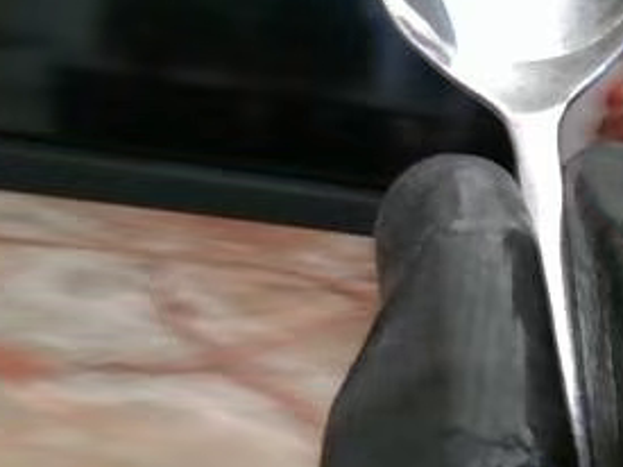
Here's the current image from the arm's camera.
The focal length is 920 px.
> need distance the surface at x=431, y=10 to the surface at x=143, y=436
40.0 cm
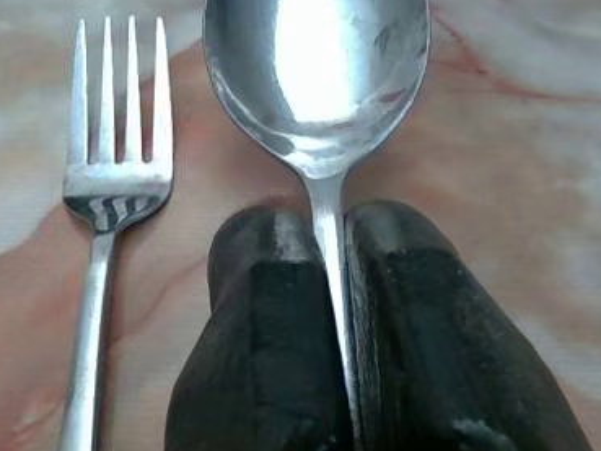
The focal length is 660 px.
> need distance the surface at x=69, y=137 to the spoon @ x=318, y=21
6.8 cm
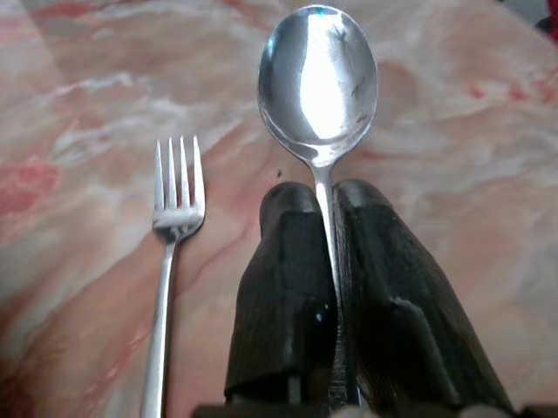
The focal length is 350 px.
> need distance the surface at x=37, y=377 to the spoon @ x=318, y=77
14.2 cm
